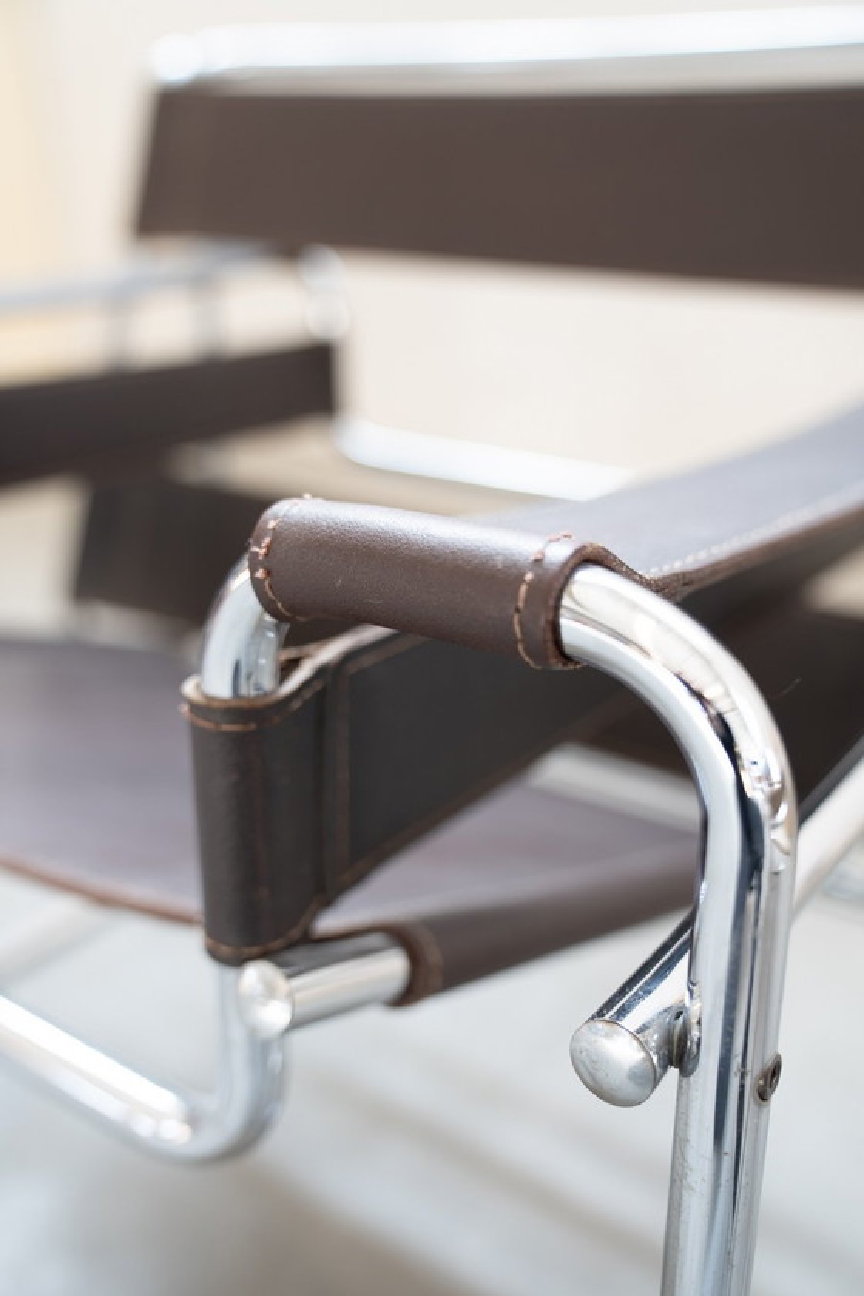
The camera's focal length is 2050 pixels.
<question>narrower than 0.51 in, the chrome tube end cap at <613, 1063>?</question>
<answer>no</answer>
<question>What's the range from the camera to the chrome tube end cap at <613, 1063>? In inches, please.</question>
<answer>19.7</answer>
